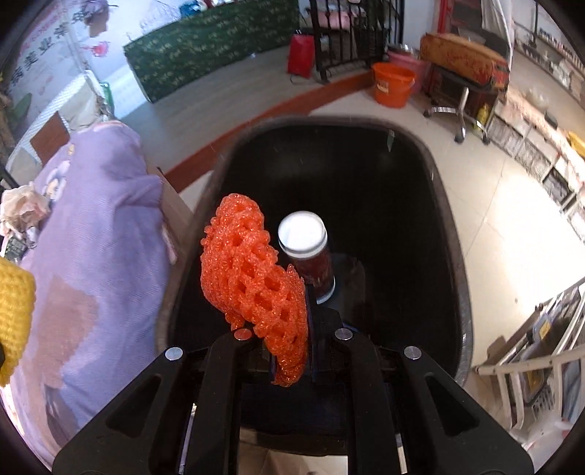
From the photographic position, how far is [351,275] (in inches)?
17.34

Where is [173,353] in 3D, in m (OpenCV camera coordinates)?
(-0.043, 0.041, 0.064)

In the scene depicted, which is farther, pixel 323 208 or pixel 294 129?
pixel 323 208

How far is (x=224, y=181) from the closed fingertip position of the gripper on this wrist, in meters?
0.130

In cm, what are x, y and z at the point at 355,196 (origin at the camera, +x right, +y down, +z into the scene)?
(8.5, -5.6, 30.0)

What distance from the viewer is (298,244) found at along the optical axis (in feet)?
0.926

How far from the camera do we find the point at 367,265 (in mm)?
431

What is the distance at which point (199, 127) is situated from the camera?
1.122 m

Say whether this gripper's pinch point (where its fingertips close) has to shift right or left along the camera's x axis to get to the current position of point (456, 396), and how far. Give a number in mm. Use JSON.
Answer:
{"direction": "right", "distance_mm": 47}

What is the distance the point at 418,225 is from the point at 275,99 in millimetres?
1266

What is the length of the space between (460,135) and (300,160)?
134.9 centimetres

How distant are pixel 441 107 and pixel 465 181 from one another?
67.3 centimetres

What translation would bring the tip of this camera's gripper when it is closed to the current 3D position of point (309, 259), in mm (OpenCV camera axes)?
(19, -8, 158)

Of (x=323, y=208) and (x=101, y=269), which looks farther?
(x=323, y=208)

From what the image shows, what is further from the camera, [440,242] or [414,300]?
[414,300]

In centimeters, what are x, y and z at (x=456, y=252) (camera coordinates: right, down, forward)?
(11.8, 1.1, 13.3)

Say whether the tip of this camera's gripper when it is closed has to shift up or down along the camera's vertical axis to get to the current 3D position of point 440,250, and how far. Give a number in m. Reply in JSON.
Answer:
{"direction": "up", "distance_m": 0.026}

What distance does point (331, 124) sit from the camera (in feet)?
0.752

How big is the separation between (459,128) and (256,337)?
5.511 feet

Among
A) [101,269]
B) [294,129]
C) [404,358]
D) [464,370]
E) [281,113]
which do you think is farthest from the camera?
[281,113]

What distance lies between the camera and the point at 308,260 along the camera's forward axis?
0.288 m

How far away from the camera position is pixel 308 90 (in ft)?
3.813

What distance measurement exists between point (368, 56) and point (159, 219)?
1894mm

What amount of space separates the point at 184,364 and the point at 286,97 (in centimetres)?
139.5

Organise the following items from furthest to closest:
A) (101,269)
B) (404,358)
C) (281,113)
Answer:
(281,113), (101,269), (404,358)

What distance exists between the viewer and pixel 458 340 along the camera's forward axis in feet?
0.340

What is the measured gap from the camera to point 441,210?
0.503 feet
